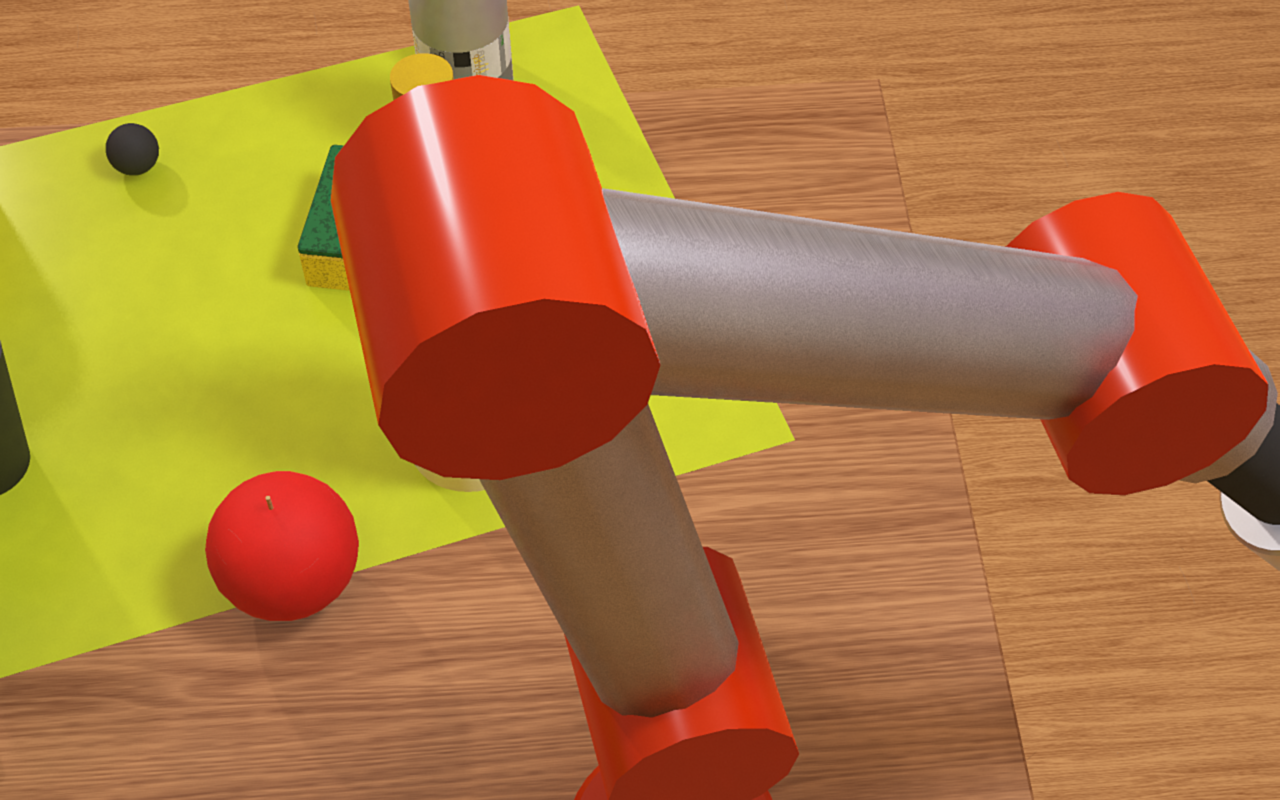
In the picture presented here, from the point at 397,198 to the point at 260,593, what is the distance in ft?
1.661

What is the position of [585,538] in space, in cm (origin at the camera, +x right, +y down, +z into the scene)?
(-1.9, 4.7, 63.1)

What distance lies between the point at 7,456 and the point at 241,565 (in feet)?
0.609

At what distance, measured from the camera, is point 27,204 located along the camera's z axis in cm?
123.7

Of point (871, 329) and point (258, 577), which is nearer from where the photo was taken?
point (871, 329)

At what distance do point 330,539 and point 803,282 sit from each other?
0.476 m

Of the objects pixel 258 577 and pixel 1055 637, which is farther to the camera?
pixel 1055 637

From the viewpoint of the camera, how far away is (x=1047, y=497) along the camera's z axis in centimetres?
217.5

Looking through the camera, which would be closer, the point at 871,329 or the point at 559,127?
the point at 559,127

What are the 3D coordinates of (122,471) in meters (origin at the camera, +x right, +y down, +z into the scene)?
(-0.311, 0.043, 1.107)

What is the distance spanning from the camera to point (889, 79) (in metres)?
2.596

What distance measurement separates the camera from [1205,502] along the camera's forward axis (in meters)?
2.170

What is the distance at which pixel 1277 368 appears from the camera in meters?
2.287

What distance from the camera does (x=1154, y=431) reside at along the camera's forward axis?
0.716 m

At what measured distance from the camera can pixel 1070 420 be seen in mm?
709

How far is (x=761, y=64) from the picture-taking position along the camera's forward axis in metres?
2.616

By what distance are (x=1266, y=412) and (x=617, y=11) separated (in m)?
2.028
